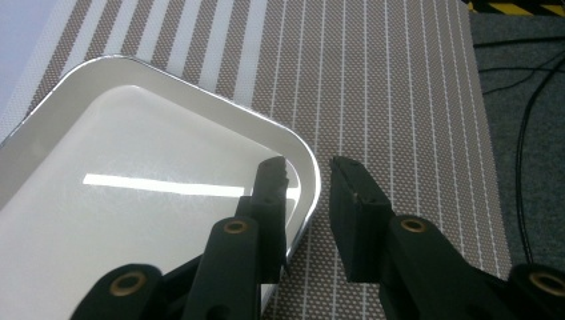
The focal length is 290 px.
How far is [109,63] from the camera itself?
0.172 m

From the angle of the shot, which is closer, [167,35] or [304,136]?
[304,136]

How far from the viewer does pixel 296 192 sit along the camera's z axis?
0.141m

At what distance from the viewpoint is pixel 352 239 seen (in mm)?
75

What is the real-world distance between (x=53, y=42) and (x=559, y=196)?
1.077m

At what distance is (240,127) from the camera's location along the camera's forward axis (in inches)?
6.19

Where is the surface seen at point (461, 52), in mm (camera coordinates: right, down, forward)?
(120, -72, 192)

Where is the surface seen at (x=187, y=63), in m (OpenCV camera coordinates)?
(-0.058, -0.060, 0.177)

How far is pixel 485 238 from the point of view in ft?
0.492

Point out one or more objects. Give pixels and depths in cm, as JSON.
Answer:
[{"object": "plate", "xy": [133, 186], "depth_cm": 15.2}]

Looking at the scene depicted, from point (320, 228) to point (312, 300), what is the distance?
32 mm

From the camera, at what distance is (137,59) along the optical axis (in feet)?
0.559

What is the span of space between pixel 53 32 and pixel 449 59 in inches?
10.28

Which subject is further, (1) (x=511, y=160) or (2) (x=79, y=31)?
(1) (x=511, y=160)

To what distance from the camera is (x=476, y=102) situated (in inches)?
7.16

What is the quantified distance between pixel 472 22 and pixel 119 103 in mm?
1229

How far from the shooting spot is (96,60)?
0.560ft

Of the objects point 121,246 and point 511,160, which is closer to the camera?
point 121,246
